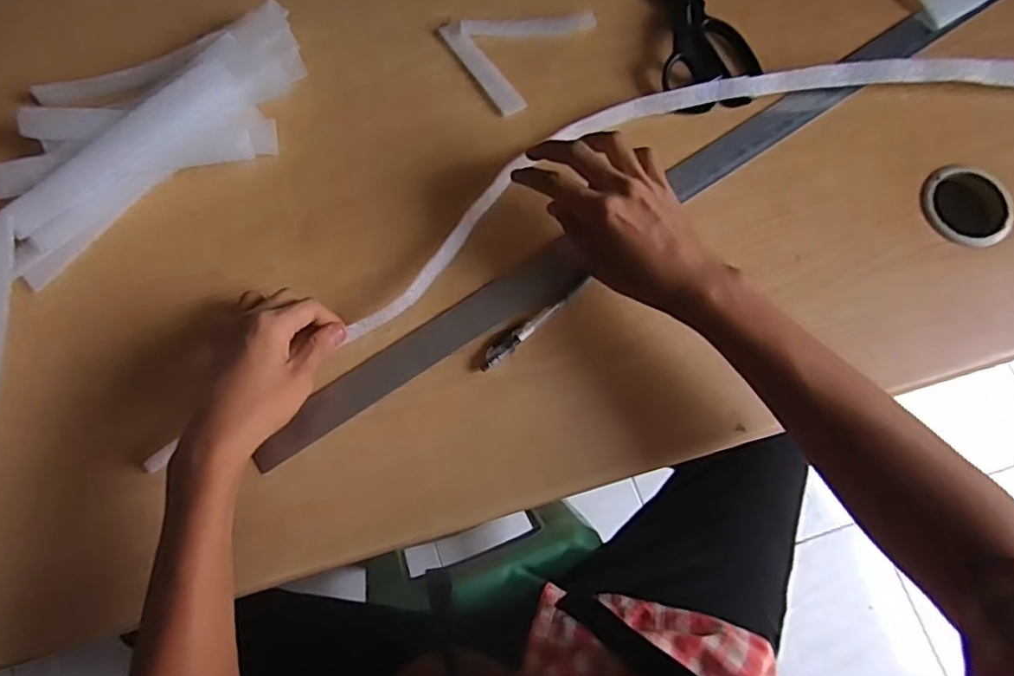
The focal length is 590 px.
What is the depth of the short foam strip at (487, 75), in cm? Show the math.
Edge pixels: (444, 25), (516, 113)
True span ≈ 9.6 cm
Span in pixels = sqrt((516 - 444)^2 + (113 - 25)^2) = 114 px
Depth = focal length * true span / span in pixels = 590 * 9.6 / 114 = 49.7 cm
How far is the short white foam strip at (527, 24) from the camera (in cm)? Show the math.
Edge pixels: (460, 30), (596, 22)
True span ≈ 11.6 cm
Span in pixels = sqrt((596 - 460)^2 + (30 - 22)^2) = 136 px
Depth = focal length * true span / span in pixels = 590 * 11.6 / 136 = 50.3 cm
